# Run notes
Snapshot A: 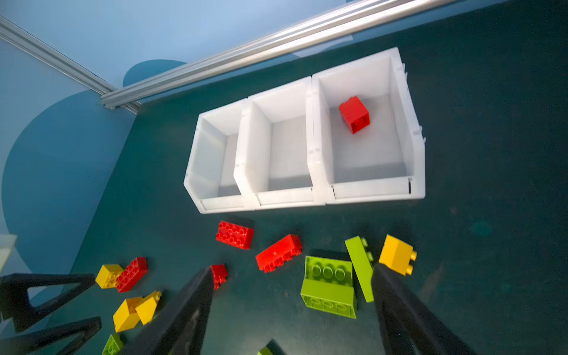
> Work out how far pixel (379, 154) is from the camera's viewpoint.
30.2 centimeters
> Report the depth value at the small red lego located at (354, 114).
30.8 centimeters
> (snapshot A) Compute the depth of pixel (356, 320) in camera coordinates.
25.0 centimeters
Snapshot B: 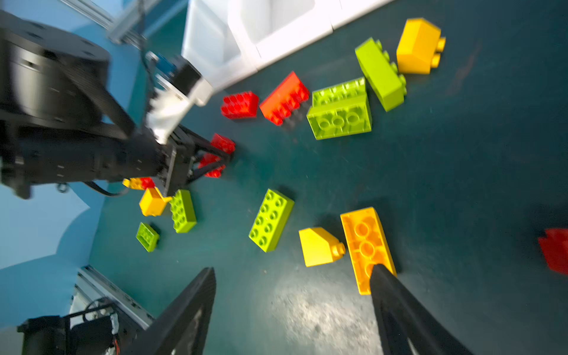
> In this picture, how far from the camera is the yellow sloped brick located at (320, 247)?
19.2 centimeters
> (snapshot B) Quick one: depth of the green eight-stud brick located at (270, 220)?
24.4 centimeters
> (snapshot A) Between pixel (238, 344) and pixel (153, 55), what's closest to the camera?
Pixel (238, 344)
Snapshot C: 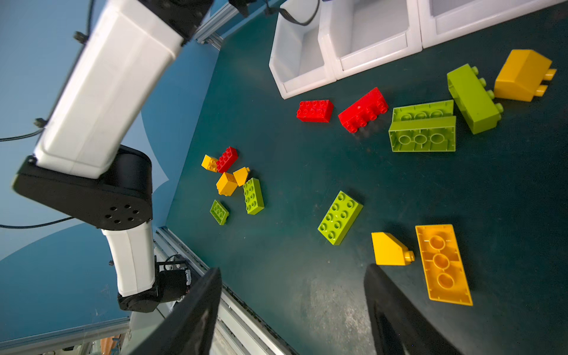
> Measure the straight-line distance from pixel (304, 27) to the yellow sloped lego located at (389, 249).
43.5 centimeters
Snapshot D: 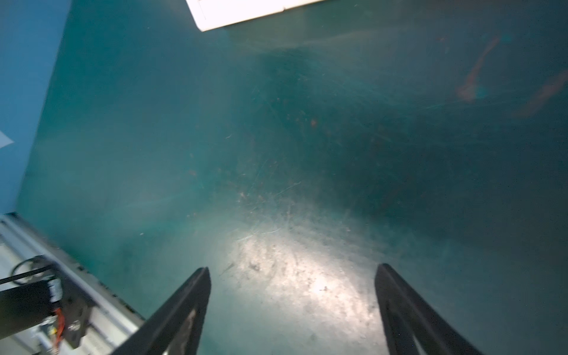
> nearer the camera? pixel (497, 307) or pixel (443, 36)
Pixel (497, 307)
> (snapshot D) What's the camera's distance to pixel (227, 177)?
25.1 centimeters
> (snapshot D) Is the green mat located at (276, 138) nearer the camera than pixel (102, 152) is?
Yes
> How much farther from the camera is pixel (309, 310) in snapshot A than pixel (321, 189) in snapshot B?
3.8 centimeters
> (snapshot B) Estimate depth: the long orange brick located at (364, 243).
18.1 centimeters
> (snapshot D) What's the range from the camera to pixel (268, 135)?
23.8 centimeters
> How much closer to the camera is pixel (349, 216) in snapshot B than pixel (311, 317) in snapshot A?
7.8 centimeters
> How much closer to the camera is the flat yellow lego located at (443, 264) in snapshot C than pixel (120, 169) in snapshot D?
13.6 centimeters
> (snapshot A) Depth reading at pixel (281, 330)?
28.2 centimeters
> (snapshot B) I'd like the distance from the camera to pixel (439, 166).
18.1 centimeters
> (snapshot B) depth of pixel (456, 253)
16.3 centimeters
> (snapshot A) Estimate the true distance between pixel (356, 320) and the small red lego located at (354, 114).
26.4 centimeters
